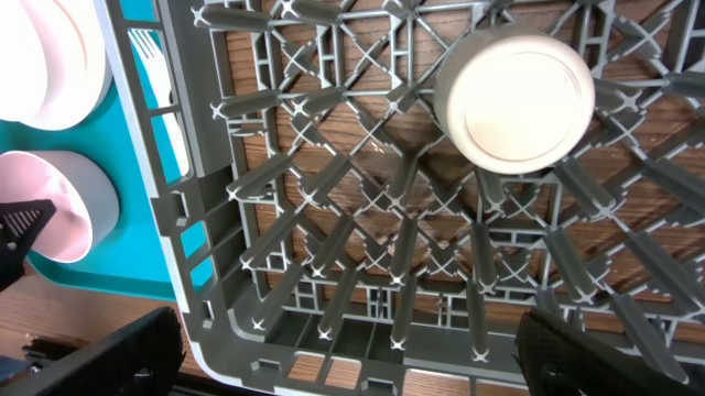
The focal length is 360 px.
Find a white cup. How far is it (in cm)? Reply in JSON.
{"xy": [516, 105], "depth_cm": 14.1}
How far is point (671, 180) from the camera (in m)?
0.205
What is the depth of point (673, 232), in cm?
24.8
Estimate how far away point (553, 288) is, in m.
0.275
